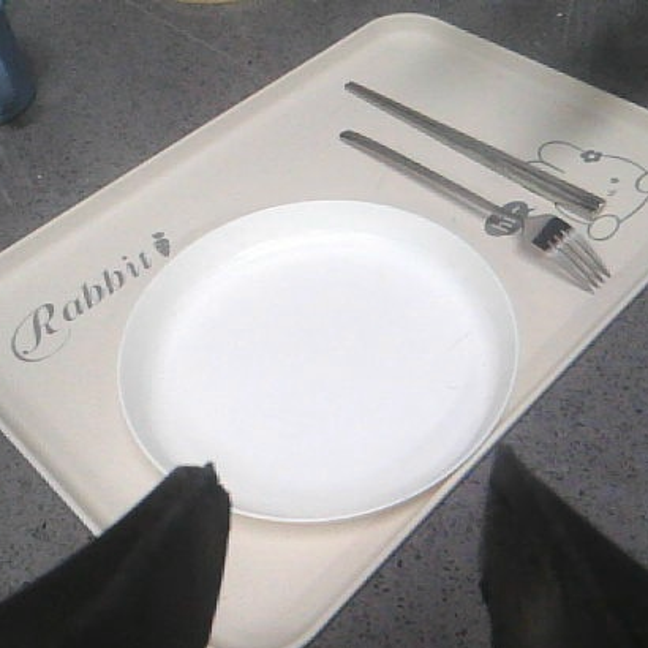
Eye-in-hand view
Operator: the plate broader than 31 cm
[1] Yes [2] No
Robot: [2]
Operator: camera to the fork at (549,233) distance pls
[1] 39.7 cm [2] 21.2 cm
Robot: [1]
